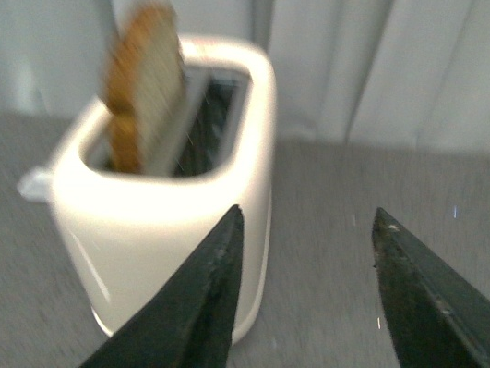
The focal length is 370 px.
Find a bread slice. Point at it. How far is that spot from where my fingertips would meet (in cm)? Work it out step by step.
Where the fingertips would meet: pixel (308, 218), depth ≈ 10.2 cm
Bread slice: pixel (145, 86), depth ≈ 21.2 cm
Forward = object depth − fingertip depth = 21.2 − 10.2 = 11.0 cm
Right of the fingertips ≈ -8.3 cm
Down from the fingertips ≈ -5.6 cm
Distance = √(forward² + right² + down²) = √(11.0² + (-8.3)² + (-5.6)²) = 14.9 cm
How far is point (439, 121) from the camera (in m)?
0.50
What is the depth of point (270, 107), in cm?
30.0
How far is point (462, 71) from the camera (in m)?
0.46
